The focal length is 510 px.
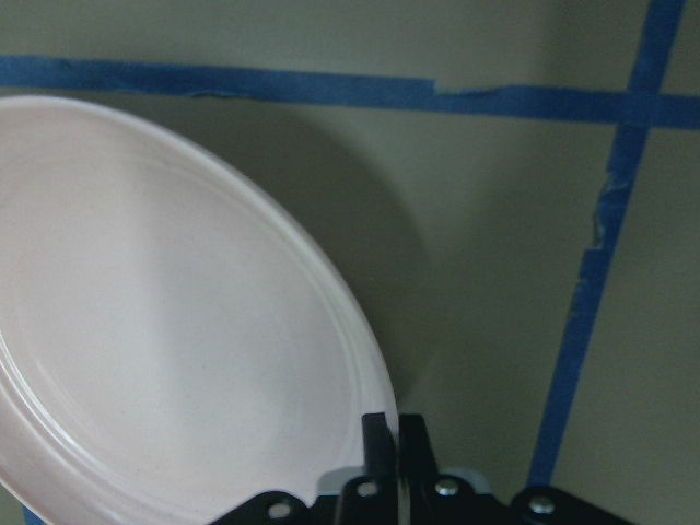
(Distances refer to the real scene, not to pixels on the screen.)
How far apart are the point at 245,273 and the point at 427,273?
65mm

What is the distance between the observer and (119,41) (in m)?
0.167

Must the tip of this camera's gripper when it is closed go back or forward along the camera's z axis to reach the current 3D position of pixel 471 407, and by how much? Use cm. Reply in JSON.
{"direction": "forward", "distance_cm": 4.4}

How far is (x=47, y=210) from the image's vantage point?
16.9cm

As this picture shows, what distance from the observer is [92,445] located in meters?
0.217

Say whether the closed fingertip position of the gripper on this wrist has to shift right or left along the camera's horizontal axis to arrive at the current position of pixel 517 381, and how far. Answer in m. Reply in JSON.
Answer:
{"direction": "right", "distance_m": 0.052}

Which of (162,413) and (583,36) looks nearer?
(583,36)

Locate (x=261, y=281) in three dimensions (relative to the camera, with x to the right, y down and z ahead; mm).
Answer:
(-30, 6, 167)

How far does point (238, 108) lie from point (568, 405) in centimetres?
16.6

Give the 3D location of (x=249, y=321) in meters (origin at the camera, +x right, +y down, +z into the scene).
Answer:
(-0.036, 0.020, 0.176)

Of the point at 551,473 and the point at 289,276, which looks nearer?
the point at 289,276

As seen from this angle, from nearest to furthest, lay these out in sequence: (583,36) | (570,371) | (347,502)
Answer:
(347,502) < (583,36) < (570,371)

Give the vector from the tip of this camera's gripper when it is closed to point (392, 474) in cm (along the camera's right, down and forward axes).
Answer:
(-0.3, -0.6, -3.6)

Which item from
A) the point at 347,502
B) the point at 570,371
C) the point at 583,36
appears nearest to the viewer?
the point at 347,502

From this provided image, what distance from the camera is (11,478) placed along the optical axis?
213 mm

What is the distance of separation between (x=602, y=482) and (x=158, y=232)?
0.202 m

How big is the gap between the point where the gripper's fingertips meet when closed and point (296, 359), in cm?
4.3

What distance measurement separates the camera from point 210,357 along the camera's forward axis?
0.615 feet

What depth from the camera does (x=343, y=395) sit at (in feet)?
0.564

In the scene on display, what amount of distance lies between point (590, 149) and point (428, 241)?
6.0cm

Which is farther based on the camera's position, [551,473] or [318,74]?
[551,473]

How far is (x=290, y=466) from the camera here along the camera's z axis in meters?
0.192

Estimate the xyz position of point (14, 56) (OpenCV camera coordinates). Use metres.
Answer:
(-0.116, -0.071, 0.172)

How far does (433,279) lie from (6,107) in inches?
5.71

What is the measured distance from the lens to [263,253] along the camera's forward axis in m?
0.161

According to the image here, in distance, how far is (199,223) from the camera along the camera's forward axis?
161 mm

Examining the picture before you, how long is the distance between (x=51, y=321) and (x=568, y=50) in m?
0.206
